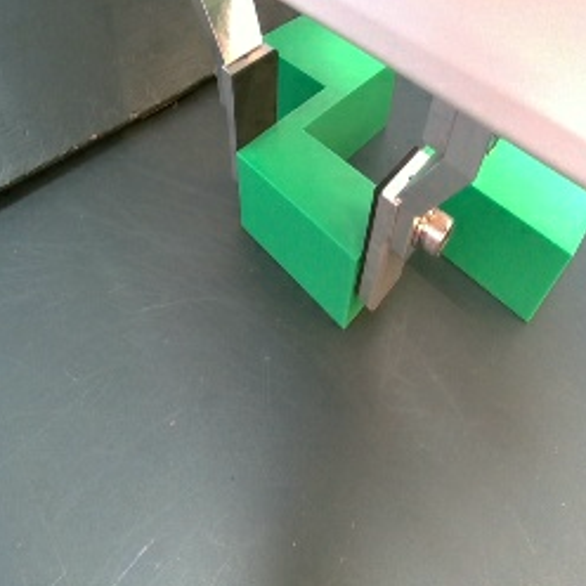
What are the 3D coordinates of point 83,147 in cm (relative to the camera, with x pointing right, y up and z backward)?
(-10.6, 5.5, -18.3)

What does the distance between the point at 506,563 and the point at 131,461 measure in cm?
11.5

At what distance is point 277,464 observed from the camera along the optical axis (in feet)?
0.39

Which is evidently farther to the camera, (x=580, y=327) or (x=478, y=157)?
(x=580, y=327)

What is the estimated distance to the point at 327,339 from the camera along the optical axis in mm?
141

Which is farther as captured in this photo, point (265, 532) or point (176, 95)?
point (176, 95)

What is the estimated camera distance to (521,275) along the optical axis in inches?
6.03

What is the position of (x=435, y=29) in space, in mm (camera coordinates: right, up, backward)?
(26, 35, -66)

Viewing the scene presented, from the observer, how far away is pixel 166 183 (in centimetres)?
18.1

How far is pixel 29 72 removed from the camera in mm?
168

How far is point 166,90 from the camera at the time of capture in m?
0.20

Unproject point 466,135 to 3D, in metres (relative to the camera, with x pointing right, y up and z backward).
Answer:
(0.044, 0.030, -0.094)

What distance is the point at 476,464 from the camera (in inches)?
4.74

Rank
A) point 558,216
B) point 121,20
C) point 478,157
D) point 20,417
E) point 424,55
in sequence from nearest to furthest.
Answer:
point 424,55, point 478,157, point 20,417, point 558,216, point 121,20

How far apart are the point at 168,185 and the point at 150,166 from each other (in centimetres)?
1.6

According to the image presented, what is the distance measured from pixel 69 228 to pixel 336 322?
123 mm

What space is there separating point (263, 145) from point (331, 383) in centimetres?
8.2

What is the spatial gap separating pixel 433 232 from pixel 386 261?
0.02 metres

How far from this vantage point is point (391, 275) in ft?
0.45

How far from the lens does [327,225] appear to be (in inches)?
5.44

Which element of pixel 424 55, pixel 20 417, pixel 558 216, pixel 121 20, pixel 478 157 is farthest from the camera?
pixel 121 20

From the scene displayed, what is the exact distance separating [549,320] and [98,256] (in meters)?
0.19
